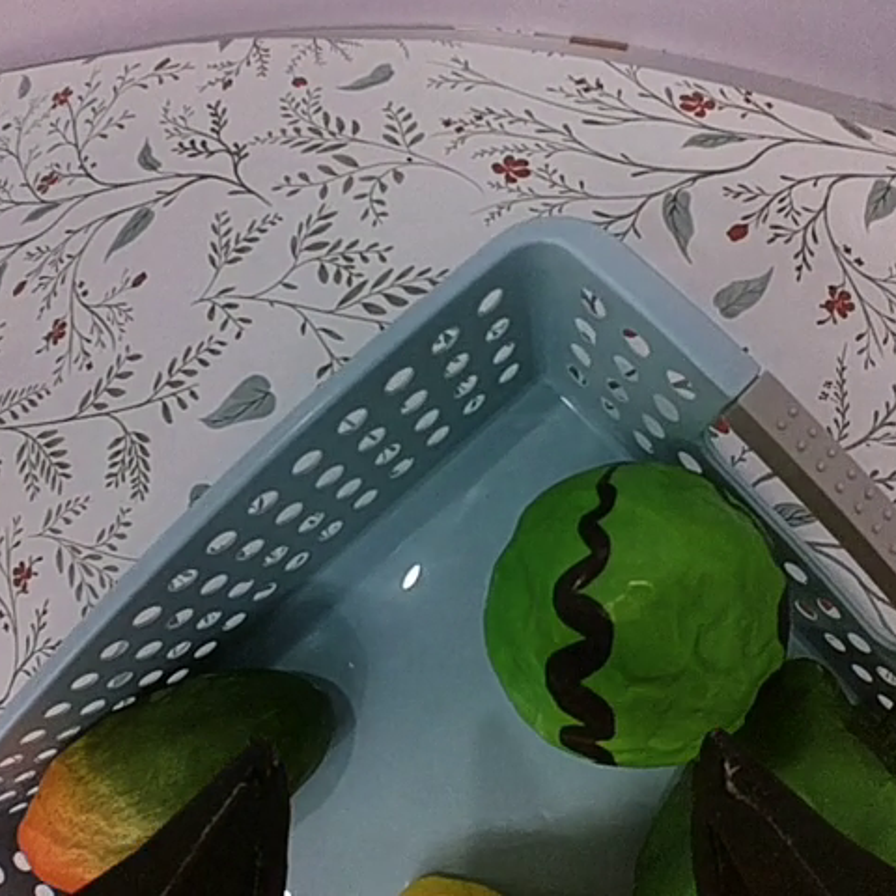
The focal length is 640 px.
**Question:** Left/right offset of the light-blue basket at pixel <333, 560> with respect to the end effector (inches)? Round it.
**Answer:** 2 in to the left, more or less.

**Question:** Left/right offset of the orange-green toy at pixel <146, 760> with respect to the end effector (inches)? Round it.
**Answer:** 4 in to the left, more or less.

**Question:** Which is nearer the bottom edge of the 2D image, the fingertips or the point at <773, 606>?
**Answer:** The fingertips are nearer the bottom of the 2D image than the point at <773, 606>.

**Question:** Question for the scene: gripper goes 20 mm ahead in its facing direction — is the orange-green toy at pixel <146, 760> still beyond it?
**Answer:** yes

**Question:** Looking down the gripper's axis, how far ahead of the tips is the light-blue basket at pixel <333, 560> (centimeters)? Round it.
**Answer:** 11 cm forward.

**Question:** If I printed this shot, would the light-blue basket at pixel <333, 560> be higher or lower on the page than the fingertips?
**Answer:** The light-blue basket at pixel <333, 560> is higher in the shot.

